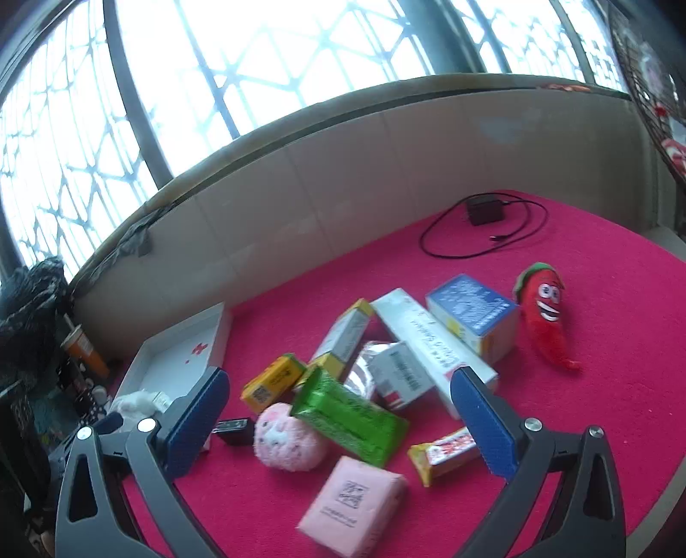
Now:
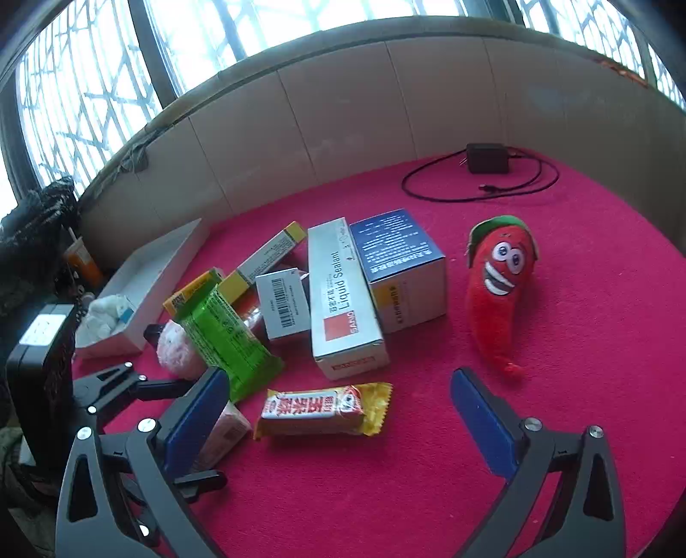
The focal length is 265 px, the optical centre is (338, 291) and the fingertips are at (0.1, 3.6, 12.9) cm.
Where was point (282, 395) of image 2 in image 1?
[437, 443]
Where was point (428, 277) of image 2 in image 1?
[509, 323]
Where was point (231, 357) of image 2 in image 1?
[367, 432]
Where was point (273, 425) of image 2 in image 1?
[441, 467]
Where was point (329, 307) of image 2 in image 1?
[441, 365]
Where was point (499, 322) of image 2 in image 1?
[558, 339]
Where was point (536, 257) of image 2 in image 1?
[563, 287]
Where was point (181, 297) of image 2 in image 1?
[262, 389]
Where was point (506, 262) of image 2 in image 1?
[550, 297]
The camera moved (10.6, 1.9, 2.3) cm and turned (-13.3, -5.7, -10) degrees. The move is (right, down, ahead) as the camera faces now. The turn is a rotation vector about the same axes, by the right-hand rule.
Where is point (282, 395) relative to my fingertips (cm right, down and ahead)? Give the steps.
Same point in image 1: (437, 443)
Lens distortion: too large to triangulate
Depth ≈ 15.0 cm
Right of the camera ≈ -3.4 cm
Down from the camera ≈ 6.3 cm
From the fingertips = (right, down, depth) − fingertips = (-3.4, 6.3, 15.0) − (0.1, 3.6, 12.9) = (-3.5, 2.7, 2.1) cm
Between the fingers? no
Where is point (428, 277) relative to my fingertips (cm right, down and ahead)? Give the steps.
Same point in image 1: (509, 323)
Lens distortion: too large to triangulate
Depth ≈ 15.9 cm
Right of the camera ≈ 5.6 cm
Down from the camera ≈ -0.9 cm
From the fingertips = (right, down, depth) − fingertips = (5.6, -0.9, 15.9) − (0.1, 3.6, 12.9) = (5.5, -4.5, 3.0) cm
Between the fingers? no
